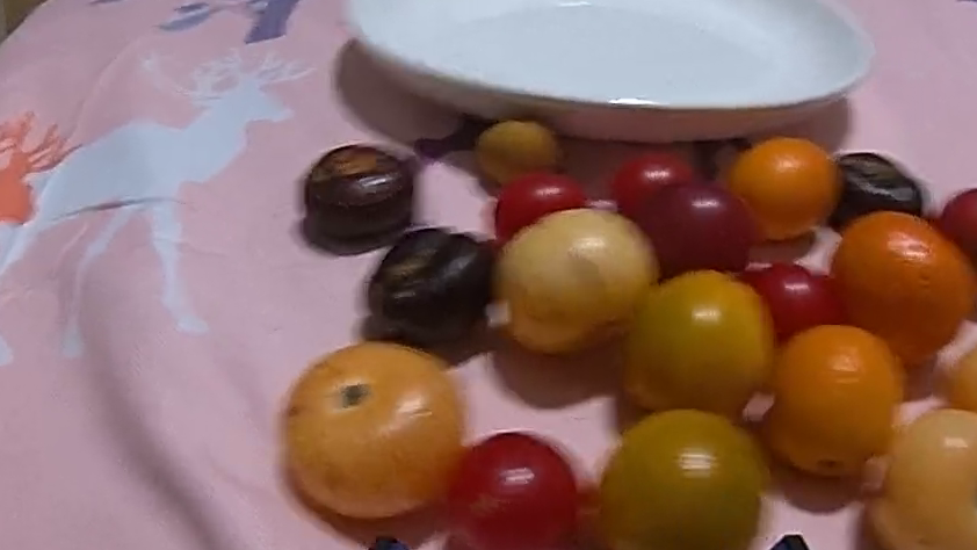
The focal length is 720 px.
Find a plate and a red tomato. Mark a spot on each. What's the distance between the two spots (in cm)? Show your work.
Plate: pixel (588, 31), depth ≈ 34.8 cm
Red tomato: pixel (512, 503), depth ≈ 13.9 cm
Gap across the image ≈ 20.7 cm
Depth gap = 34.8 - 13.9 = 20.9 cm
Straight-line distance = √(gap across the image² + depth gap²) = √(20.7² + 20.9²) = 29.4 cm
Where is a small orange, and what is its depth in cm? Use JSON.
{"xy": [788, 183], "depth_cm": 22.7}
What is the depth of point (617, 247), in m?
0.17
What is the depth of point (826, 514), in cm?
16.9
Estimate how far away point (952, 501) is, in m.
0.14
